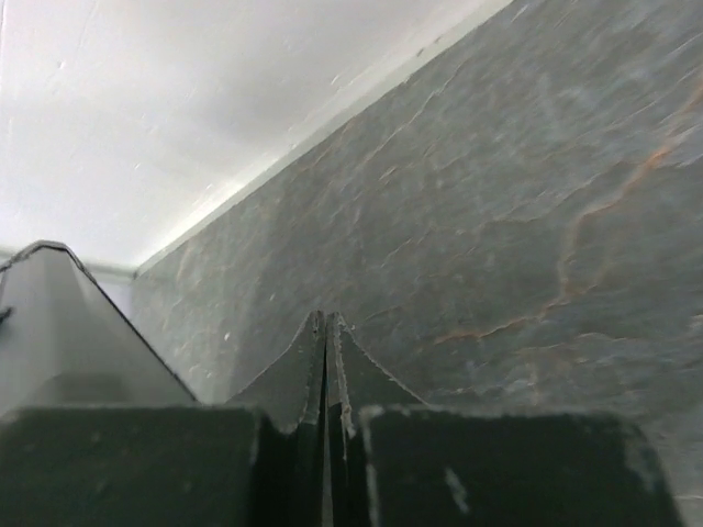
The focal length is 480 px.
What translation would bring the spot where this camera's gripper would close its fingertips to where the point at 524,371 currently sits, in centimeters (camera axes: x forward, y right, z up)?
(7.3, 8.8, -3.3)

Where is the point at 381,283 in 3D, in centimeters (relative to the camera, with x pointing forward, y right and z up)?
(31.3, 1.9, -1.3)

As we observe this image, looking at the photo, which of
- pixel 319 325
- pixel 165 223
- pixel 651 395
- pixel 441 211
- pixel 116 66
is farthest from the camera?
pixel 165 223

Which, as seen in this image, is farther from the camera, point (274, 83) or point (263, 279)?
point (263, 279)

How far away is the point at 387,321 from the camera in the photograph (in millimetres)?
303

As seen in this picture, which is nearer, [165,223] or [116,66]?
[116,66]

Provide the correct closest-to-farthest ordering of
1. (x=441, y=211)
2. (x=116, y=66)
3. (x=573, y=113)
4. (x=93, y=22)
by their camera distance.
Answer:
1. (x=573, y=113)
2. (x=441, y=211)
3. (x=93, y=22)
4. (x=116, y=66)

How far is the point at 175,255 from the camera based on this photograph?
68.9cm

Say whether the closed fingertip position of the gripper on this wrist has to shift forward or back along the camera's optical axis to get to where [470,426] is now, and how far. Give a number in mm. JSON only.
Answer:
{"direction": "back", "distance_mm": 116}

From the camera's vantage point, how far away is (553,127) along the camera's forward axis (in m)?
0.234

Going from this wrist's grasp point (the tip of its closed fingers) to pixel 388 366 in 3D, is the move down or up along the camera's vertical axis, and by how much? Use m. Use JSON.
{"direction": "down", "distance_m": 0.046}

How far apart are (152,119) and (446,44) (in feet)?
0.878

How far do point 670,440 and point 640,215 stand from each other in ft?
0.282

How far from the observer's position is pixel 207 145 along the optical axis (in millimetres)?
464

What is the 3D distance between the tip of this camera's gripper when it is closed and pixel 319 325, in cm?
2.2

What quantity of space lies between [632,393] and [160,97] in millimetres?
388

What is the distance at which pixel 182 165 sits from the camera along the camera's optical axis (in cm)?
50.3

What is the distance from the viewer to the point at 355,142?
14.46 inches

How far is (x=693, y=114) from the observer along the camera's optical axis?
7.38 inches

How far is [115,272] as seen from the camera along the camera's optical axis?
0.892m

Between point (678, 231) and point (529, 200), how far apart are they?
6.7 cm

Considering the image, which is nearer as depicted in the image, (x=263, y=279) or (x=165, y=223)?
(x=263, y=279)

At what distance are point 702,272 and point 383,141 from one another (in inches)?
8.39

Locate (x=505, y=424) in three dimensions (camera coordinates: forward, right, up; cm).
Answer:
(3.3, 1.1, -1.1)

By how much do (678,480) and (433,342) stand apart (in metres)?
0.125

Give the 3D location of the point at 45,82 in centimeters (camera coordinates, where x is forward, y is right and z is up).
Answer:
(37.3, -24.9, 14.7)

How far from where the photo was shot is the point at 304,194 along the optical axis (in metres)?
0.414
